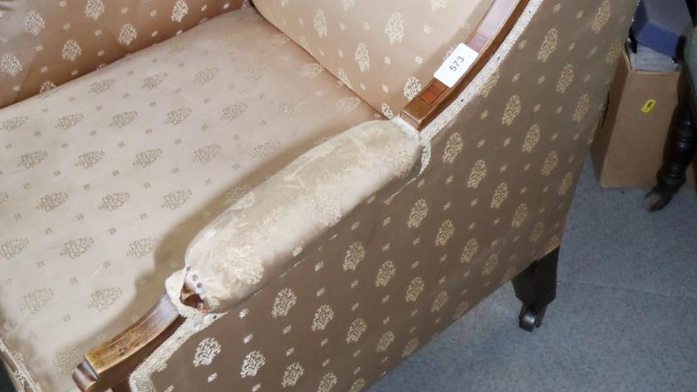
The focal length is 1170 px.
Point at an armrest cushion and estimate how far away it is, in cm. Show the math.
Position in the image: (297, 210)
Edges: (181, 295), (414, 131)
Span in the image = sqrt((414 - 181)^2 + (295 - 131)^2) = 285 px
Real span: about 30.9 cm
Distance = focal length * real span / span in the image = 1170 * 30.9 / 285 = 126.9 cm
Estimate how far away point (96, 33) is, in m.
1.70
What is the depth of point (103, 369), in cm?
119.3
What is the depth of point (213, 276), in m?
1.21
